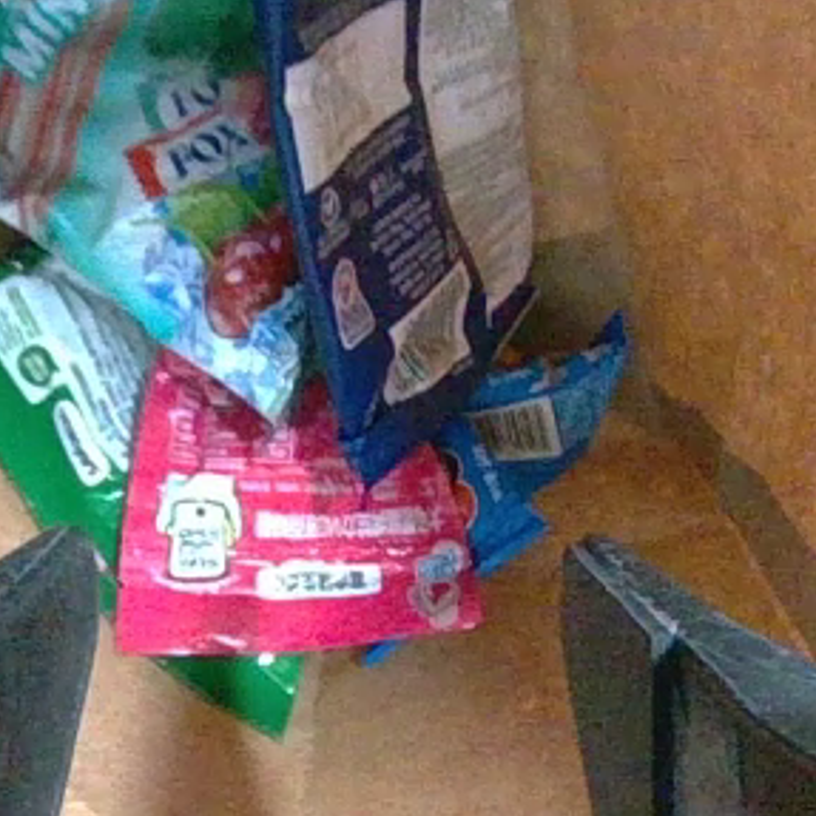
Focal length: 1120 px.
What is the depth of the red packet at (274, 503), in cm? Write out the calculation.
Physical size ≈ 7.9 cm
Endpoints: (129, 503), (456, 503)
Size in the image = 456 − 129 = 327 px
Distance from the camera = focal length × physical size / size in the image = 1120 × 7.9 / 327 = 27.1 cm
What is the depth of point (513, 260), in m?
0.31
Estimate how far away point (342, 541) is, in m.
0.27
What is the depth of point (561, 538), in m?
0.32
